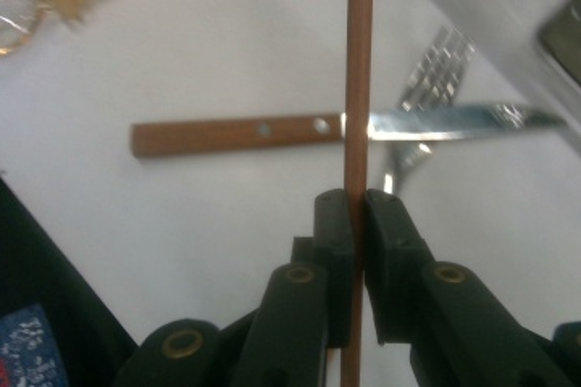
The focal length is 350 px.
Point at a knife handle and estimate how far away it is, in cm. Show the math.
Position in the image: (162, 139)
Endpoints: (235, 120), (236, 149)
Size in pixels = sqrt((236 - 235)^2 + (149 - 120)^2) = 29 px
Actual size ≈ 1.3 cm
Distance from the camera = focal length * actual size / size in pixels = 350 * 1.3 / 29 = 15.7 cm
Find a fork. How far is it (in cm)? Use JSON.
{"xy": [430, 92], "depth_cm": 17.3}
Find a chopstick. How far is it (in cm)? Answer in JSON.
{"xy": [359, 55], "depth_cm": 8.4}
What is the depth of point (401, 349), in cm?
16.2
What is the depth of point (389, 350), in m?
0.16
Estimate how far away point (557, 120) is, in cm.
17.2
